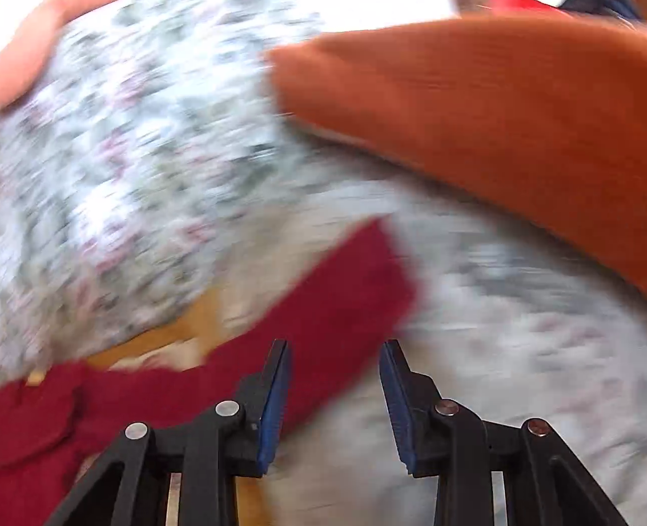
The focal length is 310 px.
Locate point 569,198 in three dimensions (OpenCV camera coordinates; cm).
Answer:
(9.9, -2.7, 9.4)

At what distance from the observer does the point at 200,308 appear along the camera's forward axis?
0.36 meters

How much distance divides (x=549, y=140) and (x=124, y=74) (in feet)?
1.62

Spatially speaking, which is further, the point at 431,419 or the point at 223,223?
the point at 223,223

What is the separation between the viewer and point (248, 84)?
36.6 centimetres

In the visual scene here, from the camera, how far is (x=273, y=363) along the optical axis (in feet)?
0.33

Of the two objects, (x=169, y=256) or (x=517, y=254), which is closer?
(x=517, y=254)

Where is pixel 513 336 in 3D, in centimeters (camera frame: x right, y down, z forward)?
(8.6, 3.3, 11.9)

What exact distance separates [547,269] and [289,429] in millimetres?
170

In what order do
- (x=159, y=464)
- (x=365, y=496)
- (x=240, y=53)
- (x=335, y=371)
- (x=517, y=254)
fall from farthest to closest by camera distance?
1. (x=240, y=53)
2. (x=335, y=371)
3. (x=517, y=254)
4. (x=365, y=496)
5. (x=159, y=464)

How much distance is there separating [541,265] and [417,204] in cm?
10.2

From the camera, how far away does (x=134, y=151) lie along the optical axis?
35.3 cm

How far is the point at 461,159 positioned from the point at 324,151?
0.26m

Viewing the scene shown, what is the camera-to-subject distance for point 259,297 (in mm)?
277

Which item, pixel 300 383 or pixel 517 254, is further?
pixel 300 383

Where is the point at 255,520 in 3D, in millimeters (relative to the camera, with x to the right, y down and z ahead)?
(-43, 159, 140)

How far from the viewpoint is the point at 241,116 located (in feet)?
1.22

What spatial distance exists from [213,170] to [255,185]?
0.06 metres

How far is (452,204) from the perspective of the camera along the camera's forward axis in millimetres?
193

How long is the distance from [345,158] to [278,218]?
9.9cm

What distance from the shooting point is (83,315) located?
1.165ft

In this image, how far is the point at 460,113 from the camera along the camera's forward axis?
11.8cm

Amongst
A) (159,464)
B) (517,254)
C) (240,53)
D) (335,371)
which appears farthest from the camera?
(240,53)
